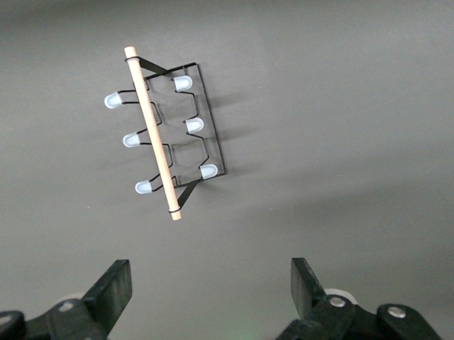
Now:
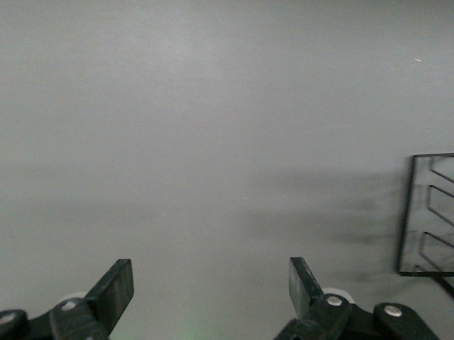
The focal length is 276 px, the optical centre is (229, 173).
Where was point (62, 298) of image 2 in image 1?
[189, 309]
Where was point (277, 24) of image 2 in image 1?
[339, 20]
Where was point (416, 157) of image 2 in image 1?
out of view
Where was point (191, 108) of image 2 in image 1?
[278, 109]
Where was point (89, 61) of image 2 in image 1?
[182, 91]
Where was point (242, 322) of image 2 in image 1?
[359, 288]
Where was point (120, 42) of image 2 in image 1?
[207, 69]
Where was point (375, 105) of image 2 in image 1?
[437, 65]
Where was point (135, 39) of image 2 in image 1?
[220, 63]
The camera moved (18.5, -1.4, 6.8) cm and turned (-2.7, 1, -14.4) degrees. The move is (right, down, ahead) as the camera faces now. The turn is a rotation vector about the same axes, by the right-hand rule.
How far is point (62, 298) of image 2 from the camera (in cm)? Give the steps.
Match in image 1: (189, 309)
Lens distortion: small
Without the rotation = (189, 309) rotated by (2.7, -1, 14.4) degrees = (155, 279)
Disparity in x = 155 - 62 = 93 px
Pixels from centre = 155 - 229 = -74 px
Depth = (focal length × move right - pixels from centre × move ahead) / disparity = (276 × 18.5 - (-74) × 6.8) / 93 = (5106 - (-503.2)) / 93 = 5609.2 / 93 = 60.3 cm
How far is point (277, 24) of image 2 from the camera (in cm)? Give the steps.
Match in image 1: (339, 20)
Lens distortion: small
Without the rotation = (339, 20) rotated by (2.7, -1, 14.4) degrees = (373, 37)
Disparity in x = 373 - 277 = 96 px
Pixels from centre = 373 - 229 = 144 px
Depth = (focal length × move right - pixels from centre × move ahead) / disparity = (276 × 18.5 - 144 × 6.8) / 96 = (5106 - 979.2) / 96 = 4126.8 / 96 = 43.0 cm
